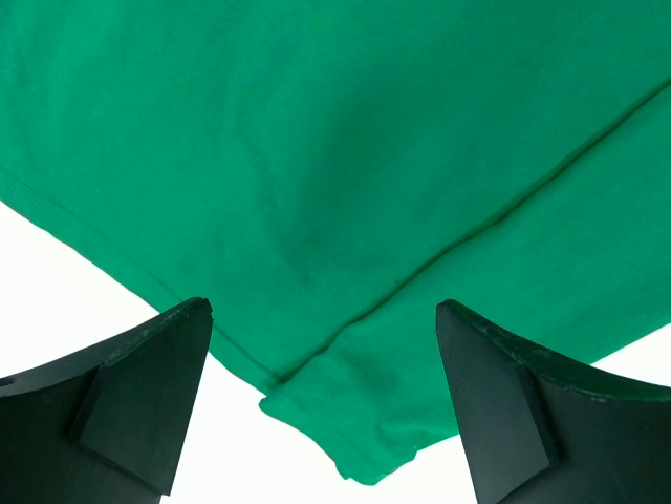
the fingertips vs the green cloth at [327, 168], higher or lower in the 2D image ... Lower.
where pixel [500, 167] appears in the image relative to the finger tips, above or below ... Above.
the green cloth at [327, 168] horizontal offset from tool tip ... 0.1 centimeters right.
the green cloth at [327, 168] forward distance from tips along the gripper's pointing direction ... 7.2 centimeters.
